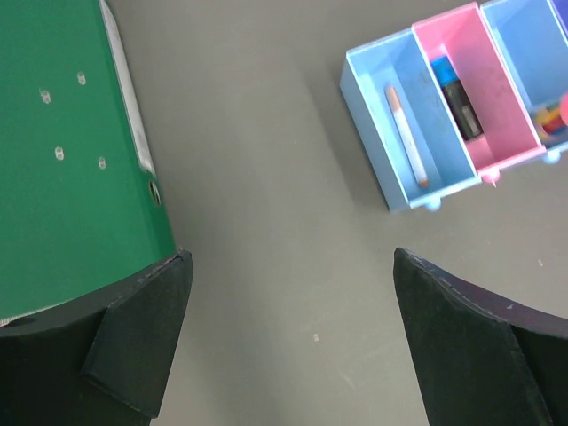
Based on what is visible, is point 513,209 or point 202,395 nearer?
point 202,395

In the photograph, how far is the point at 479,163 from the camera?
408 millimetres

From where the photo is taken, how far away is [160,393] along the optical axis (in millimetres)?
116

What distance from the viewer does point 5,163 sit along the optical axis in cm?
28.7

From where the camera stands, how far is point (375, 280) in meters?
0.40

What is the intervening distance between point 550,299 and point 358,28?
0.40m

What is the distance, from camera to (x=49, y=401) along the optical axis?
6.6cm

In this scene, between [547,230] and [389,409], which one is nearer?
[389,409]

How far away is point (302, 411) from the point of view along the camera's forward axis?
0.38m

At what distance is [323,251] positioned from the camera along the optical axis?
0.40m

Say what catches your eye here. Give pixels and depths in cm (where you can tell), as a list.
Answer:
- pink bin [510, 158]
- blue-capped white pen [406, 133]: 39.8 cm
- black-blue marker [458, 96]: 40.0 cm

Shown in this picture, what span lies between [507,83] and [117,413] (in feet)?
1.37

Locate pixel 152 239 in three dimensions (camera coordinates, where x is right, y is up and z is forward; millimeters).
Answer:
(-125, -23, 316)

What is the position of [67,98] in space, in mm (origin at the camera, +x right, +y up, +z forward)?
(-201, 105, 311)

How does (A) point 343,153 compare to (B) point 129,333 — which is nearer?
(B) point 129,333

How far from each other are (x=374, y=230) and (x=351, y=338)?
0.12 m

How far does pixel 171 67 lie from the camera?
16.21 inches

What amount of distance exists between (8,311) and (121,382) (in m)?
0.26
